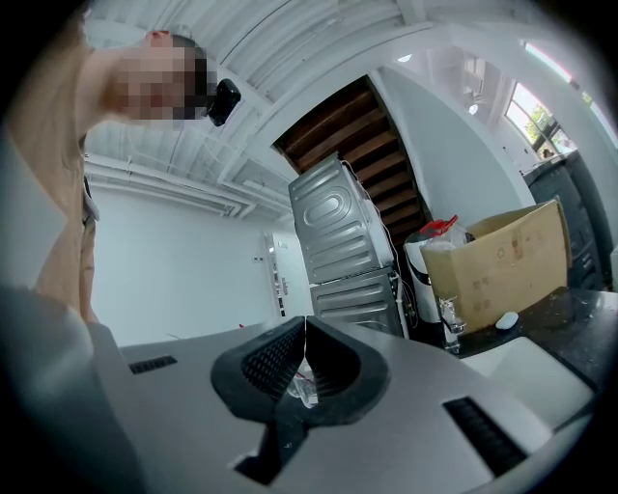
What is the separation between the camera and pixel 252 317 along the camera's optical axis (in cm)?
203.0

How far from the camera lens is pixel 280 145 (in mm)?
1546

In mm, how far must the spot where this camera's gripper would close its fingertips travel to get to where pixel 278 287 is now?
2527

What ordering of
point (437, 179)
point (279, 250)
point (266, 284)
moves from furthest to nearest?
point (279, 250) → point (266, 284) → point (437, 179)

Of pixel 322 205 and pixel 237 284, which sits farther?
pixel 237 284

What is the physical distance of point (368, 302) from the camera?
2.413ft

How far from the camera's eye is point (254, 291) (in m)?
2.22

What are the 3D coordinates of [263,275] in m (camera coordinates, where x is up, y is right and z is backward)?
(-0.503, -0.792, -2.445)

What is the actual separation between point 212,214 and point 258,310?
170.8cm

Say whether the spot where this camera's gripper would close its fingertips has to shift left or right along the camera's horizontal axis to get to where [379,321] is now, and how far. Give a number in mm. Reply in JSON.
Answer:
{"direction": "right", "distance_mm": 389}

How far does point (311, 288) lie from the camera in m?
0.95

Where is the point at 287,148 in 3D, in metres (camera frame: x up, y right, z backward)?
(1.176, -0.256, -1.540)

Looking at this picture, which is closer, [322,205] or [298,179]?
[322,205]

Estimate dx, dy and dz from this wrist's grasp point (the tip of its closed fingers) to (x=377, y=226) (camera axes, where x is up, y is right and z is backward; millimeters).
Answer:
(174, 413, -711)

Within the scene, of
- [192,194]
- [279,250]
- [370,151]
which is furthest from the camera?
[279,250]

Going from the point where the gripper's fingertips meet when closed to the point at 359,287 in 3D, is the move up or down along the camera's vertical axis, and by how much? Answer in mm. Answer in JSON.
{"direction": "down", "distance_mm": 172}

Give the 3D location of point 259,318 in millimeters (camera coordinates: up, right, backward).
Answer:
(-1141, -779, -2099)

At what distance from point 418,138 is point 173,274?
10.403 feet

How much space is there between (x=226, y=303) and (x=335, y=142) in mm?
2490

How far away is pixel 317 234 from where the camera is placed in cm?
96.3

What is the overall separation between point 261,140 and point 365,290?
66.56 inches

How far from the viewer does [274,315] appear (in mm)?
2324

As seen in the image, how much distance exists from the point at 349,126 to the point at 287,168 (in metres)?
0.92

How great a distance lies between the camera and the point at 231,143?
139.3 centimetres

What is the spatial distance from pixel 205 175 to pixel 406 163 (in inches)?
105.81

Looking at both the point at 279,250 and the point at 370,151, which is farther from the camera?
the point at 279,250

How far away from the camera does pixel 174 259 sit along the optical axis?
1.49 metres
